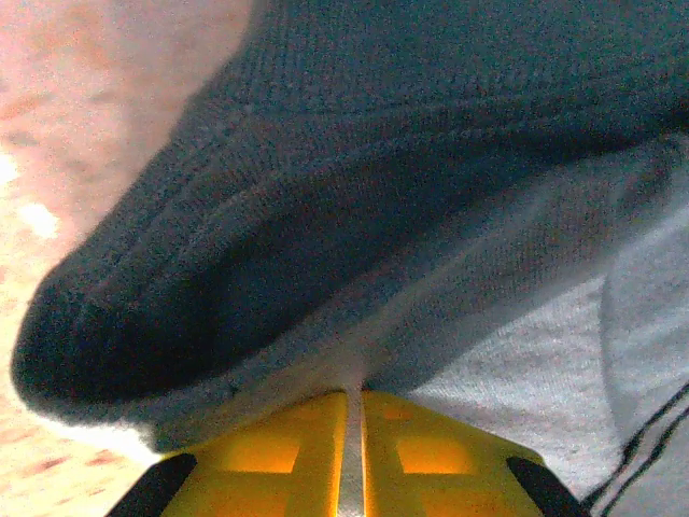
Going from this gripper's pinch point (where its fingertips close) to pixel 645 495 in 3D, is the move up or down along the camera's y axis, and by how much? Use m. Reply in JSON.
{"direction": "down", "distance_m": 0.056}

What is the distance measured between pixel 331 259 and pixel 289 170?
0.02 m

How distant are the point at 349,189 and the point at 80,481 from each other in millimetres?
82

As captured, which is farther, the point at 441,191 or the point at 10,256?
the point at 441,191

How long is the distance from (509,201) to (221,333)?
6.4 cm

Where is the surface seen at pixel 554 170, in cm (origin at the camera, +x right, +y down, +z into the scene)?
(4.4, -1.8, 8.7)

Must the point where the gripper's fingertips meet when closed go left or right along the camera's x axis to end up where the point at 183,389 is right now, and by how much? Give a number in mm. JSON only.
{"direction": "left", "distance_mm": 33}

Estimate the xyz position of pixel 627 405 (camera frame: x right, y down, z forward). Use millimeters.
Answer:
(88, 46, 129)

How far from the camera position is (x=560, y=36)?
0.08 meters

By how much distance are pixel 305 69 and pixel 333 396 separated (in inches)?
2.42

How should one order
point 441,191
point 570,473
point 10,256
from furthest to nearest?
point 570,473 → point 441,191 → point 10,256

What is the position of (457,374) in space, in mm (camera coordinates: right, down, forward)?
(28, 29, 104)

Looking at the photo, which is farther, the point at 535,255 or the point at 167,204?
the point at 535,255

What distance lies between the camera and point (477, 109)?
7.9cm

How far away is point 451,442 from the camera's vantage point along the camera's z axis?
7.0cm

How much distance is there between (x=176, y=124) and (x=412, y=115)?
4.1 cm

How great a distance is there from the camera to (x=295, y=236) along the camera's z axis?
8.1 cm

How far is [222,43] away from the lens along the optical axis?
0.06 m

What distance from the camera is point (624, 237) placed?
0.10 m

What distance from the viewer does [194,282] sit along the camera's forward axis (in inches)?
3.01

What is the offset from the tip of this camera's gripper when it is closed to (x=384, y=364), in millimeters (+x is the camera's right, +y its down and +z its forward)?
(8, -10, 1)

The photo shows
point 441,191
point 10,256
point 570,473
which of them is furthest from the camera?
point 570,473

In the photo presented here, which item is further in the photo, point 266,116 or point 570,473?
point 570,473

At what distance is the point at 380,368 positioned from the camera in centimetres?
9.4

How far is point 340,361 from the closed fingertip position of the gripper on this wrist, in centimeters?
1.5

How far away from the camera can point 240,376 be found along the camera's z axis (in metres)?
0.08

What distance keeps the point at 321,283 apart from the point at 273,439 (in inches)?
1.17
